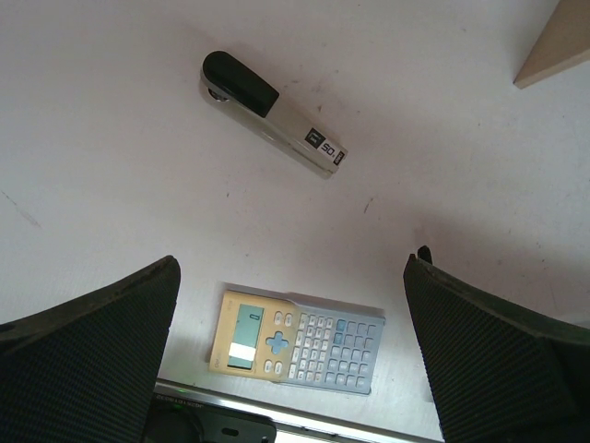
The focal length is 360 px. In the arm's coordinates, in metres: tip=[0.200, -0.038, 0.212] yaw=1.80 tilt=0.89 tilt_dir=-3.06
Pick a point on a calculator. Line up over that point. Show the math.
Calculator: at (306, 343)
Going straight down, the gripper lands at: (256, 239)
Offset right in the image ~ 0.046 m
Offset up in the image ~ -0.099 m
Image right, in the arm's axes = (cos(yaw), sin(yaw)) = (cos(1.80), sin(1.80)) = (-0.227, 0.974)
Image up, in the arm's axes = (-sin(yaw), cos(yaw)) = (-0.974, -0.227)
Move = offset right * image right + offset up * image up = 0.046 * (-0.227, 0.974) + (-0.099) * (-0.974, -0.227) = (0.086, 0.067) m
Goal = tip + move = (0.200, -0.038) + (0.086, 0.067) = (0.286, 0.029) m
Length of the move = sqrt(0.086**2 + 0.067**2) = 0.109 m
Already lined up (within 0.02 m)? 0.109 >= 0.02, so no
